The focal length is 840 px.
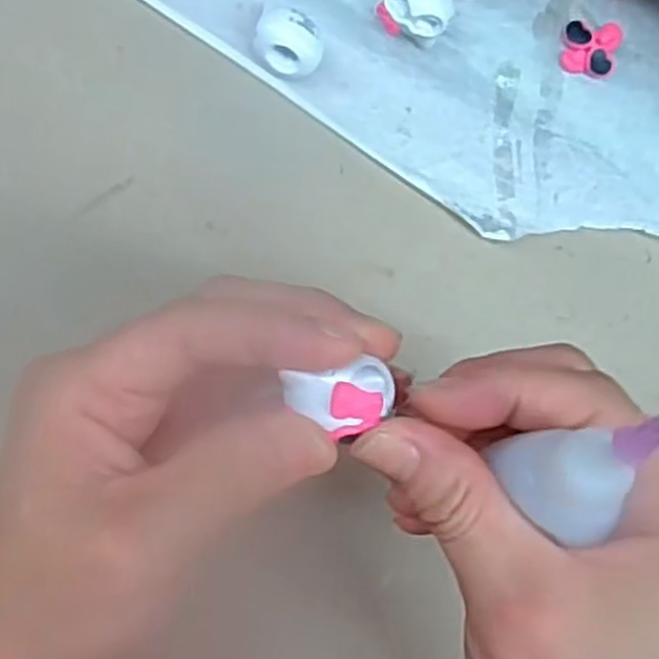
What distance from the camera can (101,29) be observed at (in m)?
0.30

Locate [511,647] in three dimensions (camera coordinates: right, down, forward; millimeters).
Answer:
(41, 72, 192)

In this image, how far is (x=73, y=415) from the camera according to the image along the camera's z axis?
19.5 centimetres

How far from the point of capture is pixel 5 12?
0.29 metres

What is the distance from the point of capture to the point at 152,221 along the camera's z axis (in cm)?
29.9

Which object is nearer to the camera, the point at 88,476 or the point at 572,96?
the point at 88,476

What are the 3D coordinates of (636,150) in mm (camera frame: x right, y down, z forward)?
(119, -69, 329)

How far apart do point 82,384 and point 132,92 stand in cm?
14.6

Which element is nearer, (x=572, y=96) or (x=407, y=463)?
(x=407, y=463)

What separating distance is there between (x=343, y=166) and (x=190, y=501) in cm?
16.4

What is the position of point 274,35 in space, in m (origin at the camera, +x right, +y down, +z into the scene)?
(-0.020, -0.104, 0.296)

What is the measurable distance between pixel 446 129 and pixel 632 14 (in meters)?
0.09

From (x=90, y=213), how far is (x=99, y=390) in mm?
116

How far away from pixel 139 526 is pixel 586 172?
22.9 centimetres

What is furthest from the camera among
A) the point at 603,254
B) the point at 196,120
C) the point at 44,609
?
the point at 603,254

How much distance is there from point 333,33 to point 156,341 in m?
0.17

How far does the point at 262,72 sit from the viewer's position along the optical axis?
31.0 cm

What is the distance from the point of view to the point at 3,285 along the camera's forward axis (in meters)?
0.29

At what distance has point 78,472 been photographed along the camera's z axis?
7.68 inches

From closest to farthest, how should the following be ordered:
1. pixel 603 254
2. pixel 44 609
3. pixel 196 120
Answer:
pixel 44 609
pixel 196 120
pixel 603 254

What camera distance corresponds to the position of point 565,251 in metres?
0.34

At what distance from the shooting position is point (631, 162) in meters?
0.33
